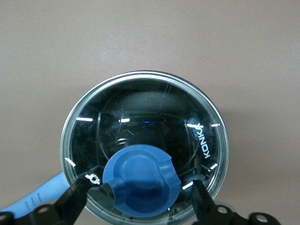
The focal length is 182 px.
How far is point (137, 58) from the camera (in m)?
0.254
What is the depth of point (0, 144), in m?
0.276
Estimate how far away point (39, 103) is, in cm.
26.5
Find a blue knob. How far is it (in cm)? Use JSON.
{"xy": [139, 180], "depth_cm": 14.2}
